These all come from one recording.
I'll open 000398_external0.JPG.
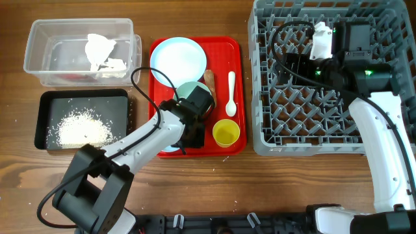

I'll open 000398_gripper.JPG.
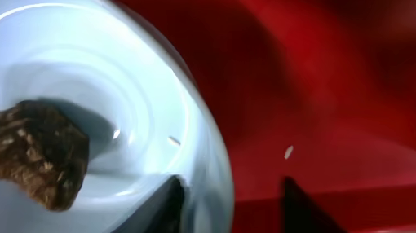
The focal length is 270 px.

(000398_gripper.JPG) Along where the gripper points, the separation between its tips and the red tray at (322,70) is 2.9 centimetres.
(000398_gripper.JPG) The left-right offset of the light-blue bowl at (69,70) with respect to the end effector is 6.2 centimetres left.
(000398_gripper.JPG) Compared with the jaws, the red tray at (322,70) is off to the right.
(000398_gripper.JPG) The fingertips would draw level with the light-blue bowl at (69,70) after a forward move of 2.5 centimetres.
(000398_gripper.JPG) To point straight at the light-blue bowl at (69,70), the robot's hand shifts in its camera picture up.
